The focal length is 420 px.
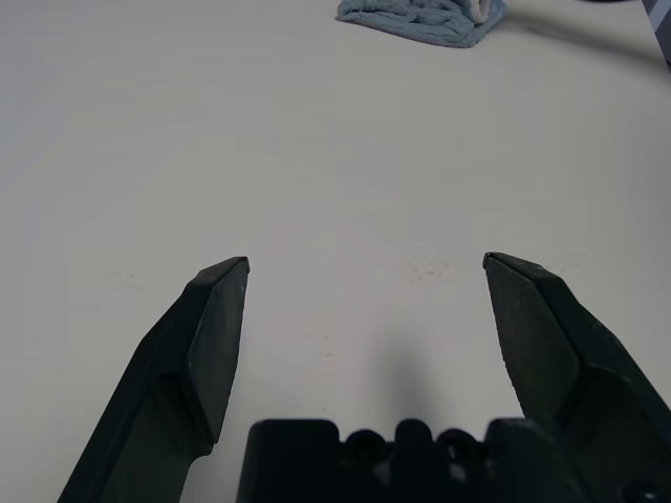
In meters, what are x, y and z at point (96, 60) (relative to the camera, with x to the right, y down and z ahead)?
(-0.196, -0.159, 0.337)

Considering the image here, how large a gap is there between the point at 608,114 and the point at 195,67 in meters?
0.35

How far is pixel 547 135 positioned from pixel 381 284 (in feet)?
0.70

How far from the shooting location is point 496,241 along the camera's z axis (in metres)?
0.23

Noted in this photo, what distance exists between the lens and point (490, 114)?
0.34 m

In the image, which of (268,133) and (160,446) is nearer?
(160,446)

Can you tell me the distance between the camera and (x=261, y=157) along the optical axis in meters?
0.27

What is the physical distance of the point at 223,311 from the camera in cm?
10.1

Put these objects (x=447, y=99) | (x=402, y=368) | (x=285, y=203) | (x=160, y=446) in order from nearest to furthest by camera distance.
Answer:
(x=160, y=446) < (x=402, y=368) < (x=285, y=203) < (x=447, y=99)

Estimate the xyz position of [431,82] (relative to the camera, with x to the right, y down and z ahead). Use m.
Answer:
(0.085, -0.152, 0.366)

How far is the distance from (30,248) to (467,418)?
21.0 cm

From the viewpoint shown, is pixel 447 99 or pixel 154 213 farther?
pixel 447 99

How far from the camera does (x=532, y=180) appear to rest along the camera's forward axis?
0.906 feet

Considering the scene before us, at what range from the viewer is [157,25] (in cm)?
40.0

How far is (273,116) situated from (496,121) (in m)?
0.18

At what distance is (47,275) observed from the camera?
0.19 metres

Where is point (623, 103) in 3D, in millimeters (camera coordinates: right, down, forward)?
(260, -136, 371)

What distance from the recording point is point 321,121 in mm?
305

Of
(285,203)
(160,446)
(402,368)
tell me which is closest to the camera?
(160,446)

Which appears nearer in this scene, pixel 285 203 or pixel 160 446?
pixel 160 446

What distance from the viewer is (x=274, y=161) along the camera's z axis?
26.5cm

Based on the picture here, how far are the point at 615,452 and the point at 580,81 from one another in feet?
1.39

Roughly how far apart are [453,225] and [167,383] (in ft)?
0.64
